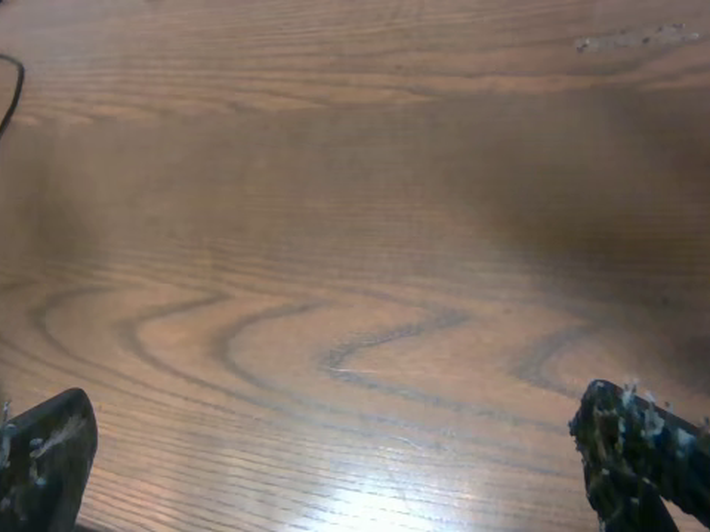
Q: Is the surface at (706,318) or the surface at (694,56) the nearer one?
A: surface at (706,318)
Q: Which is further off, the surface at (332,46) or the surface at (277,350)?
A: surface at (332,46)
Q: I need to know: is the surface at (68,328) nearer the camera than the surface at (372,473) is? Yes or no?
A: No
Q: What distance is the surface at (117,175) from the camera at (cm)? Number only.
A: 47.3
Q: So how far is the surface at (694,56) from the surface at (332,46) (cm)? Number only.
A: 28.7
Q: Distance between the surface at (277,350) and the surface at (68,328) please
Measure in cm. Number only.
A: 21.6
